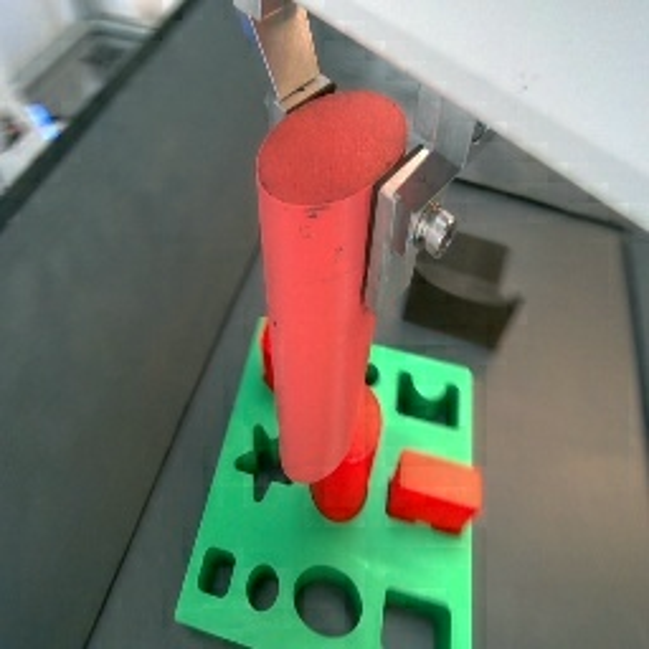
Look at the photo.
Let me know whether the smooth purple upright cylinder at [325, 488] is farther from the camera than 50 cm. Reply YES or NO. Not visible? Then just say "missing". missing
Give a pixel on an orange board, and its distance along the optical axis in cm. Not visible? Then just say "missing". missing
